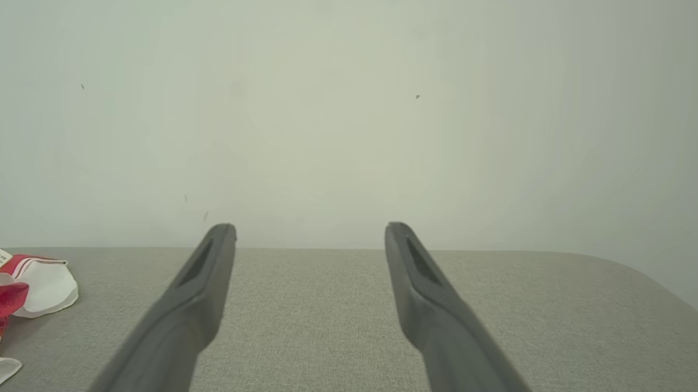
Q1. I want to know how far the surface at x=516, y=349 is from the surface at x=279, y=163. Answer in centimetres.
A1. Best guess: 45.3cm.

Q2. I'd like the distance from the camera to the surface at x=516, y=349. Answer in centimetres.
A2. 32.4cm.

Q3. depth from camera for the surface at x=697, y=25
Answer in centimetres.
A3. I'd say 56.0cm.

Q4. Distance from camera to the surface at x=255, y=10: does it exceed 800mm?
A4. nope

